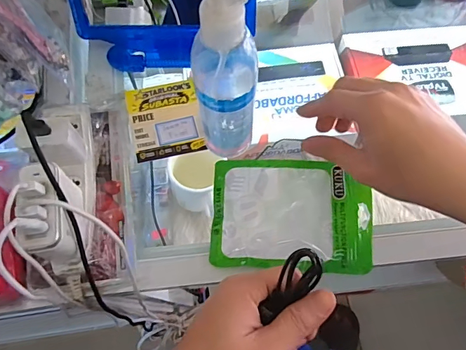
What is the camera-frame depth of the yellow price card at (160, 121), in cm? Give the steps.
Edges: (158, 85), (172, 156)
Real size parallel to the image plane ≈ 7.3 cm
Size in pixels = √((172 − 158)² + (156 − 85)²) = 72 px
Focal length ≈ 410 px
Distance = focal length × real size / size in pixels = 410 × 7.3 / 72 = 41.6 cm
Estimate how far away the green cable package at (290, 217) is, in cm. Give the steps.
Edges: (212, 217), (372, 217)
Real size parallel to the image plane ≈ 14.6 cm
Size in pixels = 372 − 212 = 160 px
Distance = focal length × real size / size in pixels = 410 × 14.6 / 160 = 37.4 cm
